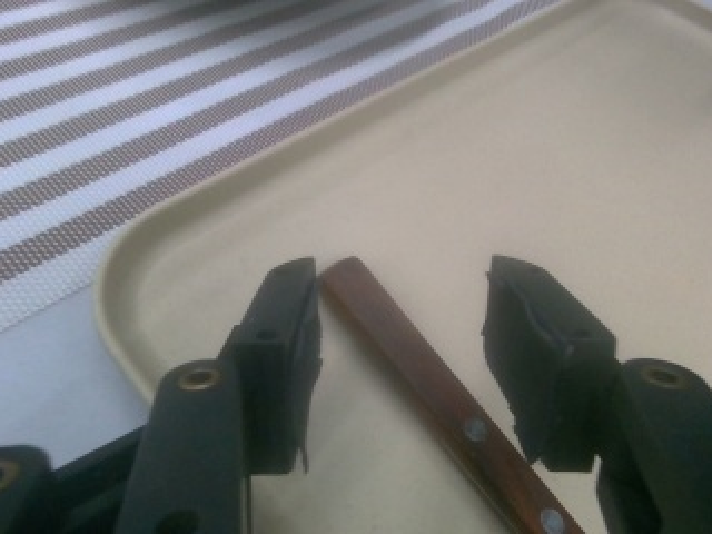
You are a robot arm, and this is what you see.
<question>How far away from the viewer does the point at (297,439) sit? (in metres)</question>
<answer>roughly 0.08 m</answer>
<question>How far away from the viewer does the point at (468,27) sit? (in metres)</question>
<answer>roughly 0.27 m</answer>
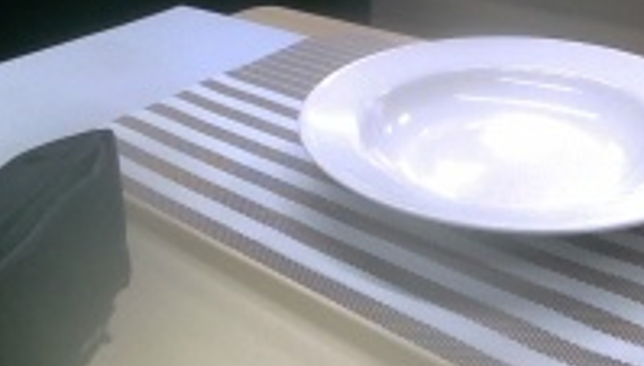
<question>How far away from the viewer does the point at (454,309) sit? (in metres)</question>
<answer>roughly 0.27 m</answer>
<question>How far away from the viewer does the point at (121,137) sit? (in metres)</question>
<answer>roughly 0.43 m</answer>
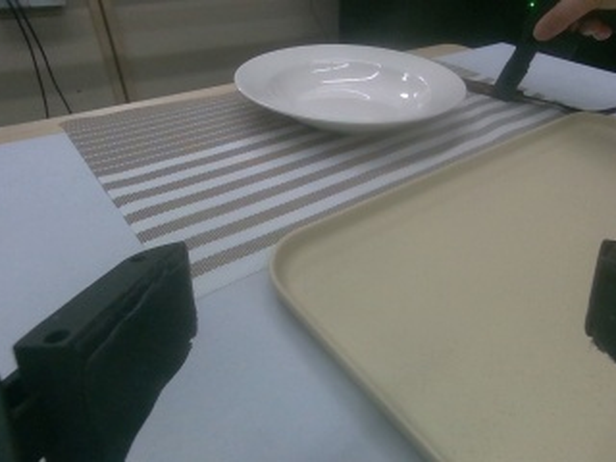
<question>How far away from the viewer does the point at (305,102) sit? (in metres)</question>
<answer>roughly 0.41 m</answer>
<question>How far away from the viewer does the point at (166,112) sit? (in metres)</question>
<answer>roughly 0.40 m</answer>
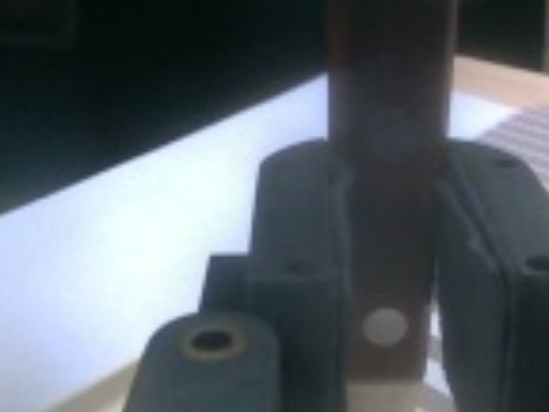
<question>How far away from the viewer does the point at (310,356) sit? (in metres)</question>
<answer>roughly 0.08 m</answer>
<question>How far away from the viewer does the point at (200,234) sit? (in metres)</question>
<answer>roughly 0.44 m</answer>
